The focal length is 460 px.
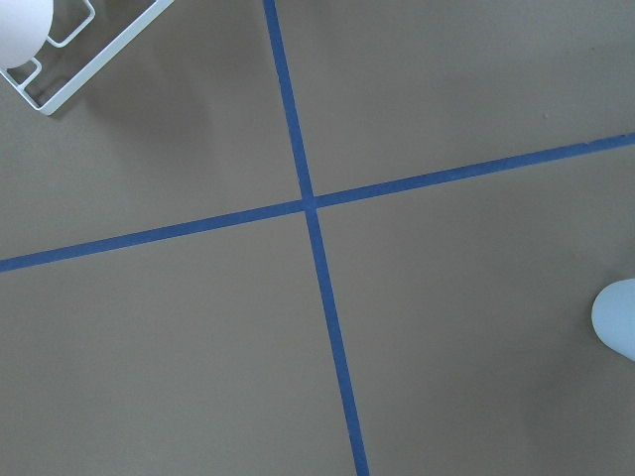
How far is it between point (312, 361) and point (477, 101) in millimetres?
253

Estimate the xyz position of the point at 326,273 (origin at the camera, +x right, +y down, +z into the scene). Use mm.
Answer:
(7, 27, 378)

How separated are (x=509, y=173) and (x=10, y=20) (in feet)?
1.24

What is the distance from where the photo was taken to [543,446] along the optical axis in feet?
1.21

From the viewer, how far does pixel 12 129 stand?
15.38 inches

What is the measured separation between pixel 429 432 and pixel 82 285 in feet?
1.01

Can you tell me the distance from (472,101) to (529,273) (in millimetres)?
148

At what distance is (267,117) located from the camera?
0.39 meters

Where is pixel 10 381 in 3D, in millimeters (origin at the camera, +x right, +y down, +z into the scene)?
(-255, 117, 380)

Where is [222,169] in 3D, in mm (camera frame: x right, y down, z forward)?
(-79, -60, 384)

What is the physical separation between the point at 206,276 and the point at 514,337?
25.5 cm

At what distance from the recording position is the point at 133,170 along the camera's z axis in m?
0.39

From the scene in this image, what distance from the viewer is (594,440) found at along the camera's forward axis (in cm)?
36.6

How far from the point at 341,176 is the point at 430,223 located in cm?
8.2

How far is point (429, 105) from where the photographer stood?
15.06 inches

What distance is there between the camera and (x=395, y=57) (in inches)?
15.17

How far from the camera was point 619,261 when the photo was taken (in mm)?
372

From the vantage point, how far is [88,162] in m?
0.39
